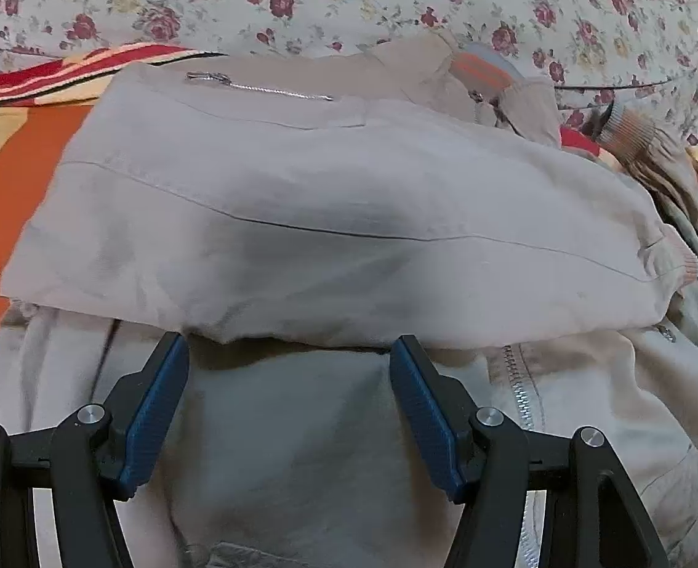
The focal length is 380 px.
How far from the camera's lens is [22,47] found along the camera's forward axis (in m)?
0.20

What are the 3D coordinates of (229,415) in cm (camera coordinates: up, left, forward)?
(-4.4, 3.8, 11.6)

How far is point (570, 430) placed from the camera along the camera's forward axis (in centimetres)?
13.5

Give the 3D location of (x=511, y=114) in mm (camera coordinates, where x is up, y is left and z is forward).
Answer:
(124, -130, 253)

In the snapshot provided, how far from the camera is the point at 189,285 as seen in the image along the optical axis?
13.1cm

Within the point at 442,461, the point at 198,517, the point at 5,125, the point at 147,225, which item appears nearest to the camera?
the point at 442,461

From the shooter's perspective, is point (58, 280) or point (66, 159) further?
point (66, 159)

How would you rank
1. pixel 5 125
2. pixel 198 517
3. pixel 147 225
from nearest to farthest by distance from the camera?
pixel 198 517 < pixel 147 225 < pixel 5 125

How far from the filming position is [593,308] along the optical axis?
0.475ft

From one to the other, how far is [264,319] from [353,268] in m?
0.04

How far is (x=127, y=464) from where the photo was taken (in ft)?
0.20

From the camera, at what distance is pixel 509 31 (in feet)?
0.86

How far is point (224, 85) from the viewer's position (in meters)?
0.21

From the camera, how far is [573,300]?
145mm

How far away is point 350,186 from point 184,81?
0.14 m

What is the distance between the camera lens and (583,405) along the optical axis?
0.14m

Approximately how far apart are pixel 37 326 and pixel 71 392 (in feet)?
0.11

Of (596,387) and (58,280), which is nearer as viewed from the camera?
(58,280)

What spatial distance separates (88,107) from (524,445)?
1.062ft

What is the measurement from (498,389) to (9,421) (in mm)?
186

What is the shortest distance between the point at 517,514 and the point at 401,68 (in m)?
0.27

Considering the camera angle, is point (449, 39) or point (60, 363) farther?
point (449, 39)

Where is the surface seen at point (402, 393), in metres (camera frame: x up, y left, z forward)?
(-0.033, -0.017, 0.112)
